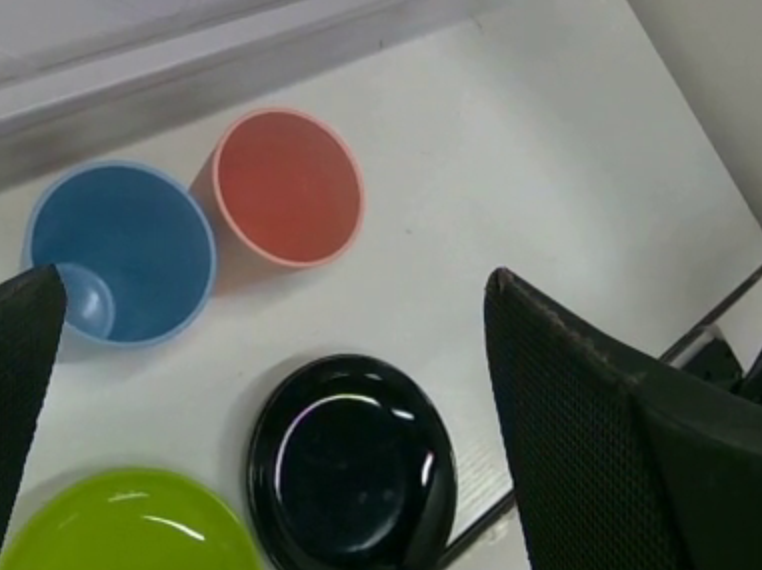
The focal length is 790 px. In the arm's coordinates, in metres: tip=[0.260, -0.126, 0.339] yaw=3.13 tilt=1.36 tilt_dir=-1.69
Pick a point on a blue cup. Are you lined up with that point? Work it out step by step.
Blue cup: at (129, 243)
Where the gripper would land if it went straight down: (14, 458)
Error right in the image ≈ 0.034 m
Error up in the image ≈ 0.107 m
Image right, in the arm's axes = (cos(yaw), sin(yaw)) = (cos(3.13), sin(3.13)) = (-1.000, 0.012)
Image up, in the arm's axes = (-sin(yaw), cos(yaw)) = (-0.012, -1.000)
Move = error right × image right + error up × image up = 0.034 × (-1.000, 0.012) + 0.107 × (-0.012, -1.000) = (-0.035, -0.107) m
Target = tip + move = (0.260, -0.126) + (-0.035, -0.107) = (0.225, -0.233) m
Distance to move = √((-0.035)² + (-0.107)²) = 0.113 m
Lined up (within 0.02 m)? 0.113 ≥ 0.02, so no
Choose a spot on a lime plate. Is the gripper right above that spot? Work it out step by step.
Lime plate: at (137, 565)
Where the gripper would land if it went straight down: (14, 458)
Error right in the image ≈ 0.072 m
Error up in the image ≈ -0.049 m
Image right, in the arm's axes = (cos(yaw), sin(yaw)) = (cos(3.13), sin(3.13)) = (-1.000, 0.012)
Image up, in the arm's axes = (-sin(yaw), cos(yaw)) = (-0.012, -1.000)
Move = error right × image right + error up × image up = 0.072 × (-1.000, 0.012) + (-0.049) × (-0.012, -1.000) = (-0.071, 0.050) m
Target = tip + move = (0.260, -0.126) + (-0.071, 0.050) = (0.189, -0.076) m
Distance to move = √((-0.071)² + 0.050²) = 0.087 m
Lined up (within 0.02 m)? 0.087 ≥ 0.02, so no
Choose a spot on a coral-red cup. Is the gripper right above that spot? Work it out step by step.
Coral-red cup: at (275, 189)
Where the gripper would land if it went straight down: (14, 458)
Error right in the image ≈ 0.113 m
Error up in the image ≈ 0.152 m
Image right, in the arm's axes = (cos(yaw), sin(yaw)) = (cos(3.13), sin(3.13)) = (-1.000, 0.012)
Image up, in the arm's axes = (-sin(yaw), cos(yaw)) = (-0.012, -1.000)
Move = error right × image right + error up × image up = 0.113 × (-1.000, 0.012) + 0.152 × (-0.012, -1.000) = (-0.115, -0.151) m
Target = tip + move = (0.260, -0.126) + (-0.115, -0.151) = (0.145, -0.277) m
Distance to move = √((-0.115)² + (-0.151)²) = 0.190 m
Lined up (within 0.02 m)? 0.190 ≥ 0.02, so no
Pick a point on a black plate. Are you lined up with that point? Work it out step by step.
Black plate: at (351, 465)
Where the gripper would land if it went straight down: (14, 458)
Error right in the image ≈ 0.205 m
Error up in the image ≈ 0.009 m
Image right, in the arm's axes = (cos(yaw), sin(yaw)) = (cos(3.13), sin(3.13)) = (-1.000, 0.012)
Image up, in the arm's axes = (-sin(yaw), cos(yaw)) = (-0.012, -1.000)
Move = error right × image right + error up × image up = 0.205 × (-1.000, 0.012) + 0.009 × (-0.012, -1.000) = (-0.205, -0.007) m
Target = tip + move = (0.260, -0.126) + (-0.205, -0.007) = (0.055, -0.133) m
Distance to move = √((-0.205)² + (-0.007)²) = 0.205 m
Lined up (within 0.02 m)? 0.205 ≥ 0.02, so no
